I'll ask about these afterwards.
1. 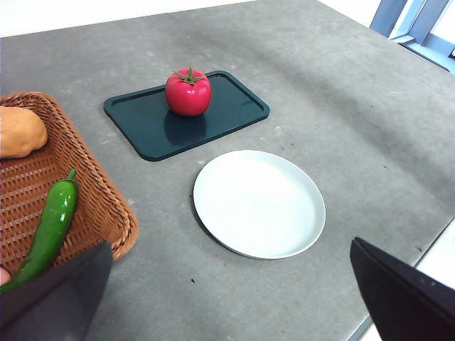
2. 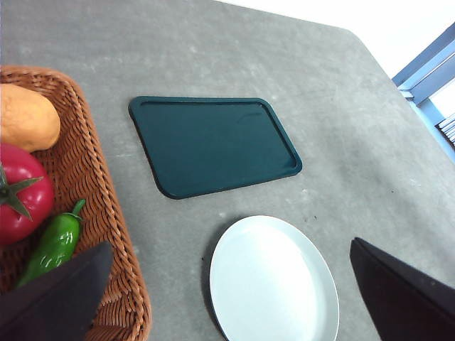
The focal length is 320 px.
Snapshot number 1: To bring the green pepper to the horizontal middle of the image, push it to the right.
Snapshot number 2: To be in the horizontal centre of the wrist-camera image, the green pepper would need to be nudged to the right.
